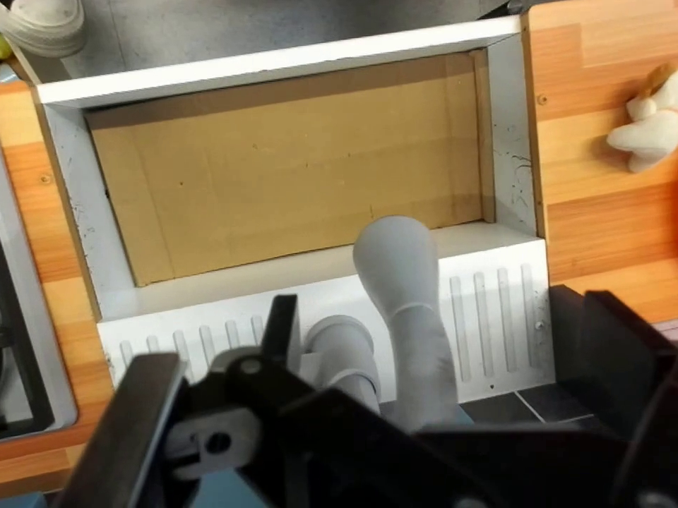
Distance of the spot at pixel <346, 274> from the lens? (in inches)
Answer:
15 in
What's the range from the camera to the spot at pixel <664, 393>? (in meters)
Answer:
0.10 m
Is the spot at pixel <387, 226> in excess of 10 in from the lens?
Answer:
nope
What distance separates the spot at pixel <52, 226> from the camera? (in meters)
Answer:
0.37 m
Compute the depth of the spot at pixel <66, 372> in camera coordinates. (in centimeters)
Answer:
38 cm
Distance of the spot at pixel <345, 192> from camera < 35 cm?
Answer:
nope
